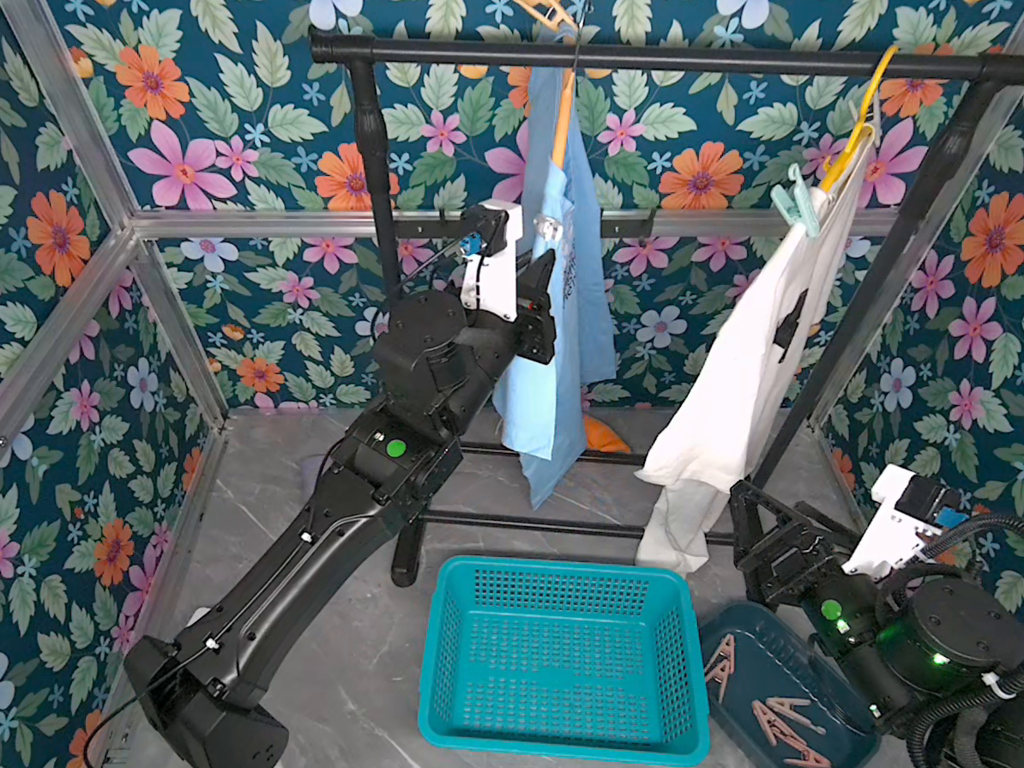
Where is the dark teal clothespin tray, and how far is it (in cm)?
(768, 680), 89.0 cm
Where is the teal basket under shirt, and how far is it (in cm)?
(602, 669), 90.2 cm
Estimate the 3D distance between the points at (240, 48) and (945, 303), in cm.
103.2
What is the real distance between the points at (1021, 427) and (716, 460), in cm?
42.7
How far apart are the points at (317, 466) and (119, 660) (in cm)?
42.6
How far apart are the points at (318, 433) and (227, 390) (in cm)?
20.5
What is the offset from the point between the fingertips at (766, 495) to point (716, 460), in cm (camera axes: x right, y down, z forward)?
0.7, -3.5, 14.4
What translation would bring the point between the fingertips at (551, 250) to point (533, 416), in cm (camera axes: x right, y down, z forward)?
-1.3, 15.1, 6.6
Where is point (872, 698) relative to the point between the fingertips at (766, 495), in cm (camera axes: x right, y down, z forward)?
1.9, 14.1, -12.9
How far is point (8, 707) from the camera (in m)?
0.746
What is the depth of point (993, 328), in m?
0.845
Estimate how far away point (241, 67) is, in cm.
79.5
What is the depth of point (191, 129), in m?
0.854
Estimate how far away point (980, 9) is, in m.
0.755
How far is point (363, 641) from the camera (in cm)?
93.4
